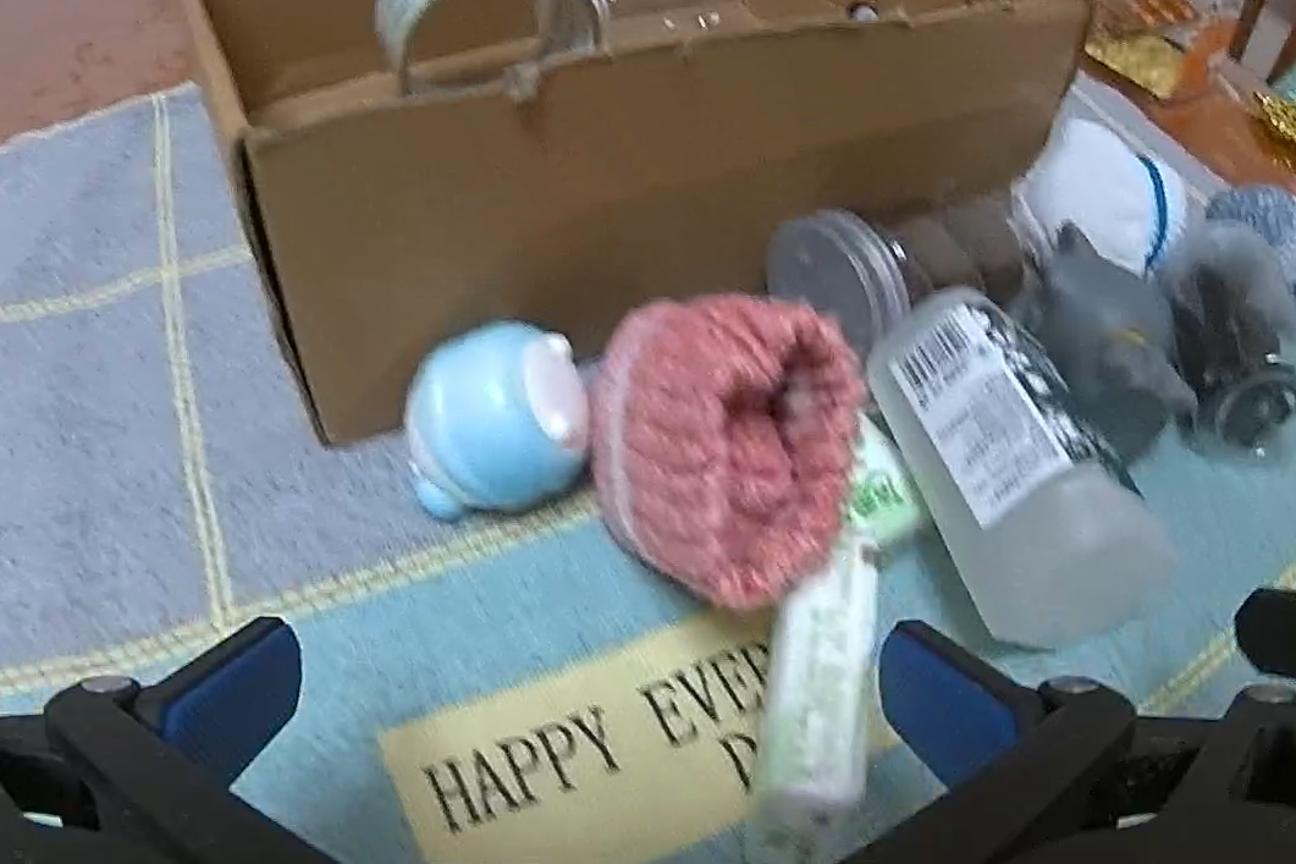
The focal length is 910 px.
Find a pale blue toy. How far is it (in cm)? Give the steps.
Position in the image: (491, 423)
Opposite edges: (486, 325), (504, 512)
Apparent size = √((504 - 486)² + (512 - 325)²) = 188 px
Real size ≈ 4.7 cm
Depth = focal length · real size / apparent size = 910 · 4.7 / 188 = 22.8 cm
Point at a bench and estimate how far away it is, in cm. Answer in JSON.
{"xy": [28, 42], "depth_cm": 46.0}
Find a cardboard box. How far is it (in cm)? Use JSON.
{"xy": [637, 164], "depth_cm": 22.1}
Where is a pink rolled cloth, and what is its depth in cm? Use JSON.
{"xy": [729, 446], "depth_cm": 17.3}
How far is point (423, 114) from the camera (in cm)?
18.5
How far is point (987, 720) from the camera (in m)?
0.102
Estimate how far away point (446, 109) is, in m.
0.186
